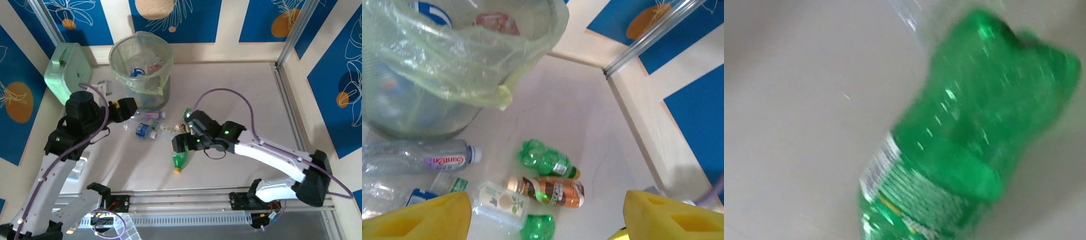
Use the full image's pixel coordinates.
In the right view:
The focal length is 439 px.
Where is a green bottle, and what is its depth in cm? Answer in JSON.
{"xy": [960, 157], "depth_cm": 18.5}
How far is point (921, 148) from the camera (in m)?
0.19
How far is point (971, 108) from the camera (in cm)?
18.0
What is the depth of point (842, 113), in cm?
26.9
